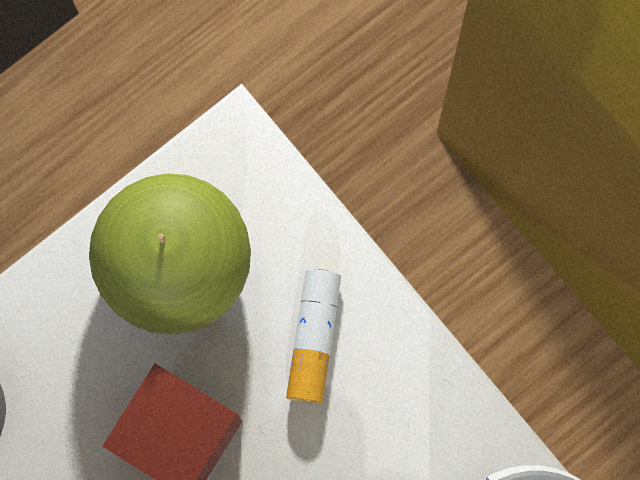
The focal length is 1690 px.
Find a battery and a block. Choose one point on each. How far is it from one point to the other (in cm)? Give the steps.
Battery: at (313, 336), depth ≈ 83.2 cm
Block: at (172, 429), depth ≈ 79.6 cm
Gap in the image plane ≈ 7.8 cm
Depth gap = 83.2 − 79.6 = 3.6 cm
Straight-line distance = √(gap in the image plane² + depth gap²) = √(7.8² + 3.6²) = 8.6 cm
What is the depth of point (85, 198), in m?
1.482
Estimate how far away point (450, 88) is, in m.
1.337
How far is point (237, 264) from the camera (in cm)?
80.3
